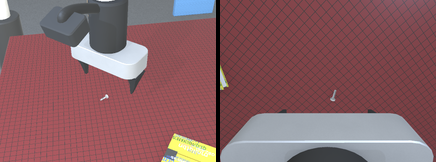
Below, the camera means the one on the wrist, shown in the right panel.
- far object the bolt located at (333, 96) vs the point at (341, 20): the bolt located at (333, 96)
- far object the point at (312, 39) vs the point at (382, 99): the point at (382, 99)
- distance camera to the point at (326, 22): 6.5 inches
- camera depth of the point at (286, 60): 7.1 inches
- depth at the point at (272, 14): 6.3 inches
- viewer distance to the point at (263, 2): 6.1 inches
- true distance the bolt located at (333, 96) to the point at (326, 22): 3.9 inches
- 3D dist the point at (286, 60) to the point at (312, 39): 1.8 inches
